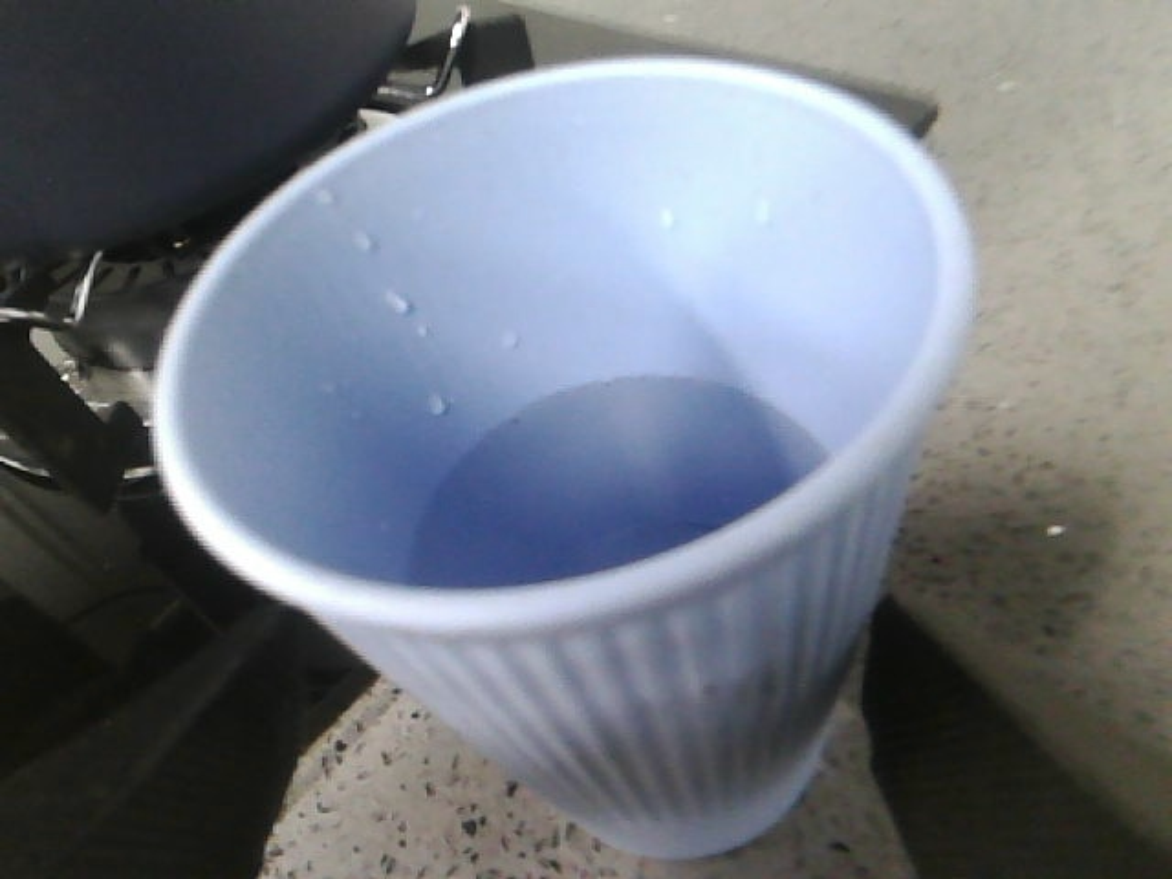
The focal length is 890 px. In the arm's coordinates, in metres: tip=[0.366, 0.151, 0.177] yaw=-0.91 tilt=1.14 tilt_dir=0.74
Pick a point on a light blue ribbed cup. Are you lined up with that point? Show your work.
Light blue ribbed cup: at (559, 229)
Spot straight below the gripper: (655, 824)
Offset right in the picture ≈ 0.002 m
Offset up in the picture ≈ 0.049 m
Picture right, in the arm's axes = (cos(yaw), sin(yaw)) = (cos(-0.91), sin(-0.91)) = (0.614, -0.790)
Picture up, in the arm's axes = (-sin(yaw), cos(yaw)) = (0.790, 0.614)
Move = offset right * picture right + offset up * picture up = 0.002 * (0.614, -0.790) + 0.049 * (0.790, 0.614) = (0.040, 0.029) m
Target = tip + move = (0.366, 0.151) + (0.040, 0.029) = (0.406, 0.180) m
Distance to move = sqrt(0.040^2 + 0.029^2) = 0.049 m
Lined up (within 0.02 m)? 0.049 >= 0.02, so no
